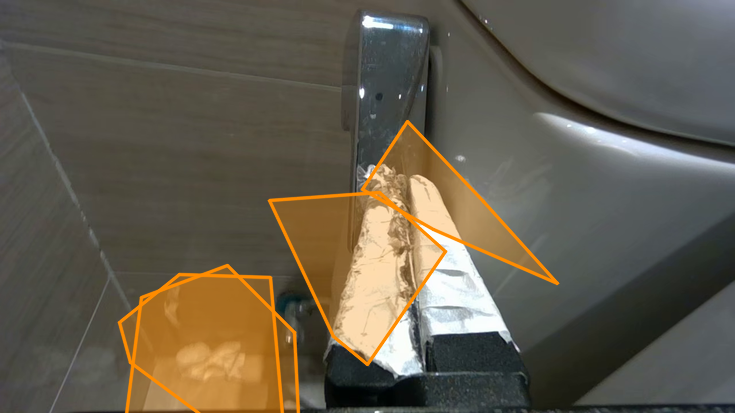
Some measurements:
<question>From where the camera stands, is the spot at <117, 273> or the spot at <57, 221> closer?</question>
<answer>It looks like the spot at <57, 221> is nearer.</answer>
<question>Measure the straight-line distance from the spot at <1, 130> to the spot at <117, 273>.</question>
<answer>roughly 0.262 m</answer>
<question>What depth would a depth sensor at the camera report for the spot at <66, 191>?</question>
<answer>That's 0.401 m.</answer>
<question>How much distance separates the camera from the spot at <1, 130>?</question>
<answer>About 0.316 m.</answer>
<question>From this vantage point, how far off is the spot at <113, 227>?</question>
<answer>That's 0.459 m.</answer>
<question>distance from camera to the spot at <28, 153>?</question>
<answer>The spot at <28, 153> sits about 0.345 m away.</answer>
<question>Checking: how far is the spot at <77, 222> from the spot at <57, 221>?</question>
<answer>About 0.035 m, straight-line.</answer>
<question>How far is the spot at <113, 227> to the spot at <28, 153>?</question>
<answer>About 0.136 m, straight-line.</answer>
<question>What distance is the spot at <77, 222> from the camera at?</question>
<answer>Depth: 0.427 m.</answer>
